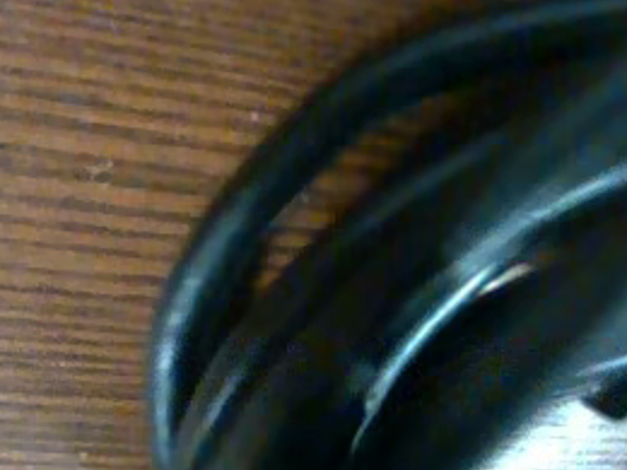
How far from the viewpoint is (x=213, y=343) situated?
0.080 m

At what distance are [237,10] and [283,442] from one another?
41mm

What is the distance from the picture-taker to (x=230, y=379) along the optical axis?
0.258ft

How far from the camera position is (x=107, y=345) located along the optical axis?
0.263 feet

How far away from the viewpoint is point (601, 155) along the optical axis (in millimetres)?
74

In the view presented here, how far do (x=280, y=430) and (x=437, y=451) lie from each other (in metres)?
0.017

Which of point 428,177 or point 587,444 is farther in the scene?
point 587,444

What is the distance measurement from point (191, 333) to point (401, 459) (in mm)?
26

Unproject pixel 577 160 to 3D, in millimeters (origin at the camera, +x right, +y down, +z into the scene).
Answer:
(24, -7, 74)

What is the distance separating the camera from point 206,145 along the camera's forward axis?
0.072 metres

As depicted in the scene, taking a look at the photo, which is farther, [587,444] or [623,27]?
[587,444]

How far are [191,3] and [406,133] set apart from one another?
0.077 feet

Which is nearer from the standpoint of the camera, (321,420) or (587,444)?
(321,420)

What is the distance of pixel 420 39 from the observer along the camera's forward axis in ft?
0.235

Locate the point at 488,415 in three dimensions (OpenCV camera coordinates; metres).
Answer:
(0.018, 0.018, 0.080)

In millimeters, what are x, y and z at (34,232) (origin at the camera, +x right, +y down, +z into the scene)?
(-26, 0, 72)

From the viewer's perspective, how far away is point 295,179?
0.074m

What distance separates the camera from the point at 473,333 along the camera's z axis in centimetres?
8.0

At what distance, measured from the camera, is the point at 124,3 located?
0.065 metres
